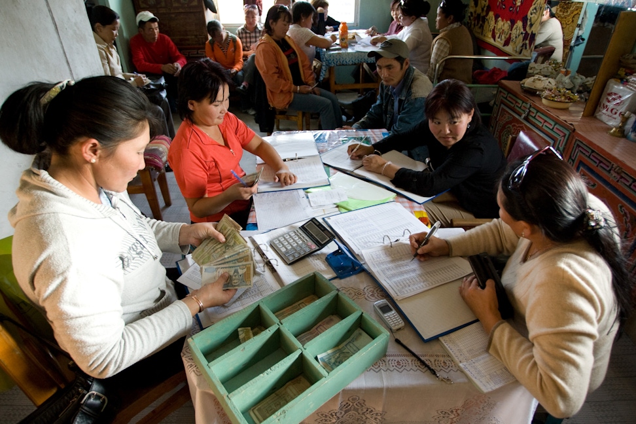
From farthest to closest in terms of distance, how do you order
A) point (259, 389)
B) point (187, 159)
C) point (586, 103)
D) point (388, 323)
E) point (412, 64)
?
point (412, 64) → point (586, 103) → point (187, 159) → point (388, 323) → point (259, 389)

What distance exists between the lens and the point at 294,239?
1334mm

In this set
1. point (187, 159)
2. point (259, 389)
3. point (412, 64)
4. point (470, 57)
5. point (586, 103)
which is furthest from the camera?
point (412, 64)

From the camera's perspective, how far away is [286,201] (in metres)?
1.66

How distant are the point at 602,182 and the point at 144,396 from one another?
98.0 inches

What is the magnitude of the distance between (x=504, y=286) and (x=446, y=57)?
2.90 metres

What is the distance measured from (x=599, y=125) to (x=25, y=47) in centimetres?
358

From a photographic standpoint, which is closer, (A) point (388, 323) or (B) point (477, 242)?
(A) point (388, 323)

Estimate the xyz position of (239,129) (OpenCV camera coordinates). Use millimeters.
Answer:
(-443, -465, 2010)

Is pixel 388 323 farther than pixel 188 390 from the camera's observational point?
No

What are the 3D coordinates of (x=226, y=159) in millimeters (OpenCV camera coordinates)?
(-468, -265, 1819)

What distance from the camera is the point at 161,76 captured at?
4.33 metres

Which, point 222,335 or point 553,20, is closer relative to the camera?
point 222,335

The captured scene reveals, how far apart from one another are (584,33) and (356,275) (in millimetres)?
3148

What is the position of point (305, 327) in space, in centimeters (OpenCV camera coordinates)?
(-3, 32, 99)

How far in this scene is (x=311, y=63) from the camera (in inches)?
157

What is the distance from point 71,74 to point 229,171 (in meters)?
1.62

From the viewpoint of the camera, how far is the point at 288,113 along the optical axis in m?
3.90

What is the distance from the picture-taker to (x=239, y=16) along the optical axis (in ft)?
19.4

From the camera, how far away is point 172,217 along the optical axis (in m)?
2.96

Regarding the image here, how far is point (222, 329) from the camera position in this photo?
3.05ft

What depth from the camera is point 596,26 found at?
9.01ft

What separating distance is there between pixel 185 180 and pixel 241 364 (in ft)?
3.30
